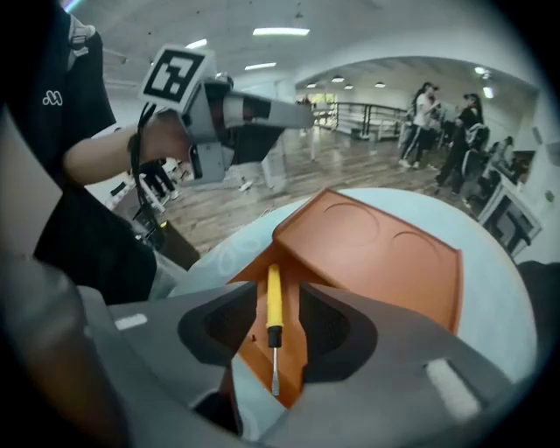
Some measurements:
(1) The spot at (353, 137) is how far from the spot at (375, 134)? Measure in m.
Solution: Roughly 0.602 meters.
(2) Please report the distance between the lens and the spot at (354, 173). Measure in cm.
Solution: Looks like 171.5 centimeters.
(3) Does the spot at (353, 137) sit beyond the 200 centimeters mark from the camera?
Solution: yes
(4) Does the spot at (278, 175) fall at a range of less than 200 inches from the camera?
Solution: yes
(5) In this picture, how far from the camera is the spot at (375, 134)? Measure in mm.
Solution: It's 2644 millimeters away.
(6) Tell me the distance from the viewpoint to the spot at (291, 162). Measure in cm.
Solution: Depth: 226.4 centimeters.
